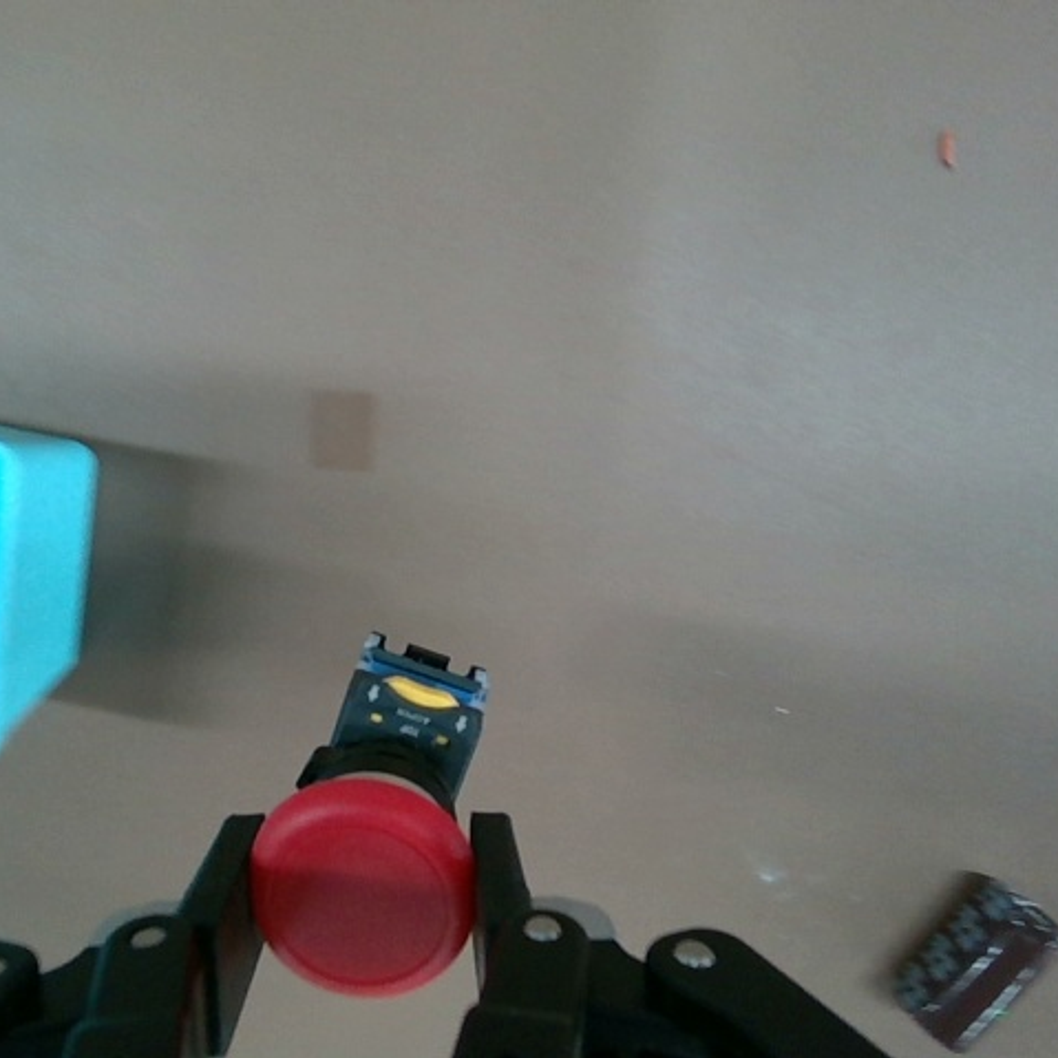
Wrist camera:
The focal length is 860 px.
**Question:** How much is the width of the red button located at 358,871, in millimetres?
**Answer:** About 35 millimetres across.

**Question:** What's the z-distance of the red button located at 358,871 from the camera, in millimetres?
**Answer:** Approximately 136 millimetres.

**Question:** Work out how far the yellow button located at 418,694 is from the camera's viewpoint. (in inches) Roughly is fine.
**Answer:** It's 7 inches away.

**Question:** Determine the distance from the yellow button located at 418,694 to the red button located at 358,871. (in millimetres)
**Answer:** Around 44 millimetres, point to point.

